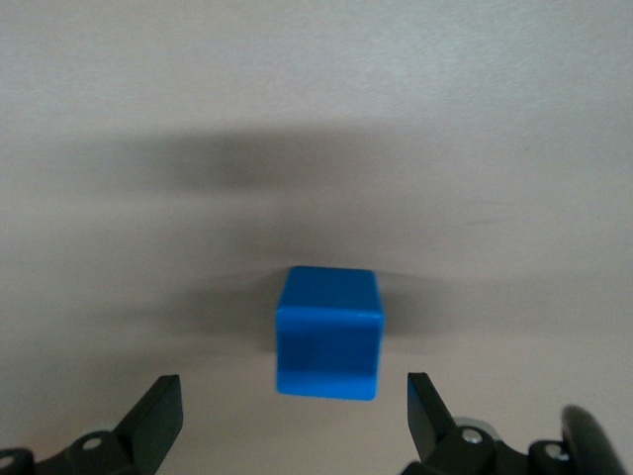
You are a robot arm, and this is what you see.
what's the forward distance to the blue block from the fingertips along the gripper's pointing direction
In cm, please. Format: JSON
Answer:
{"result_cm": 1.3}
What lateral correction lines the TCP up with the blue block in cm? Format: JSON Count right as positive.
Answer:
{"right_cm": 1.6}
